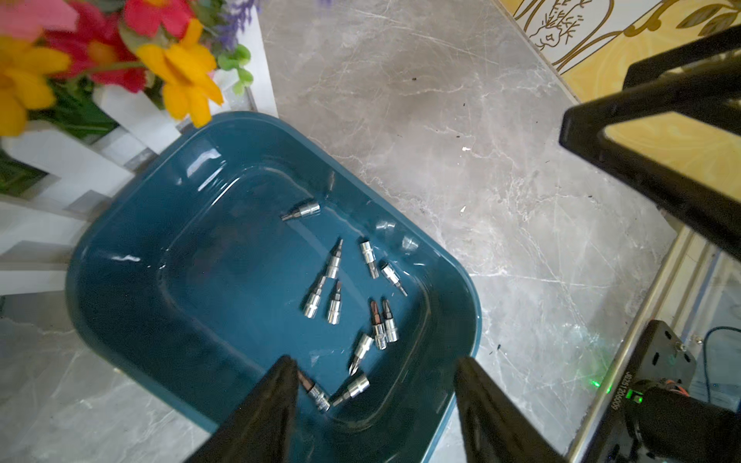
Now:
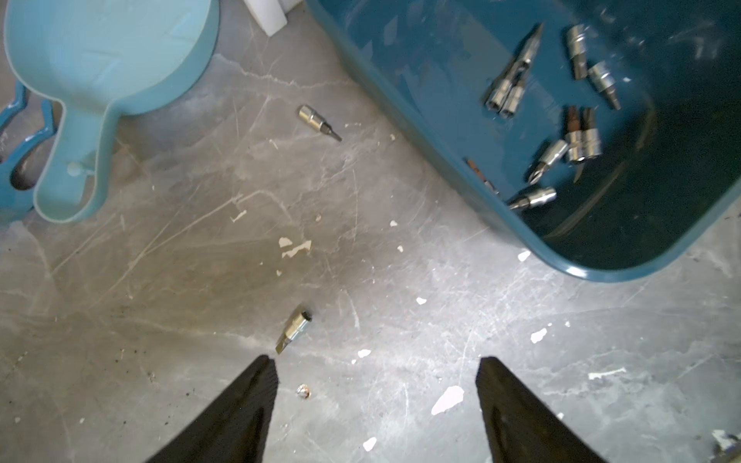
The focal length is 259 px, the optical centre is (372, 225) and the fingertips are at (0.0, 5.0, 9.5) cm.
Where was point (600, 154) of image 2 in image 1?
[398, 339]
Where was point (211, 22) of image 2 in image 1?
out of view
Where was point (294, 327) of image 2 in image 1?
out of view
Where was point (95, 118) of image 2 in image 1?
out of view
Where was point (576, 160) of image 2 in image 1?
[381, 349]
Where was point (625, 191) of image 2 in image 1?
[420, 358]
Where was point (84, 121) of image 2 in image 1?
out of view
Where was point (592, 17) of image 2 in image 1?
[374, 233]
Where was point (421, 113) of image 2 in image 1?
[243, 325]
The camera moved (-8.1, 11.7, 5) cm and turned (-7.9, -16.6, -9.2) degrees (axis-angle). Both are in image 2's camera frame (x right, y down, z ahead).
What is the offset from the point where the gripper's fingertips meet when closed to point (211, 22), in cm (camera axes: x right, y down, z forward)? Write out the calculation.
In image 1: out of view, so can't triangulate
Depth ≈ 18.6 cm
Right of the camera ≈ -11.7 cm
Down from the camera ≈ -13.7 cm
Offset = (right, down, depth) - fingertips = (-11.7, -13.7, 18.6) - (0.0, 5.0, 9.5) = (-11.7, -18.7, 9.1) cm
Between the fingers? no
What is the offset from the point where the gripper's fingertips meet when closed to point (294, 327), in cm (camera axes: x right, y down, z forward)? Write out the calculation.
In image 1: out of view, so can't triangulate
Depth ≈ 18.2 cm
Right of the camera ≈ -5.5 cm
Down from the camera ≈ 6.8 cm
Offset = (right, down, depth) - fingertips = (-5.5, 6.8, 18.2) - (0.0, 5.0, 9.5) = (-5.5, 1.8, 8.7) cm
Between the fingers? no
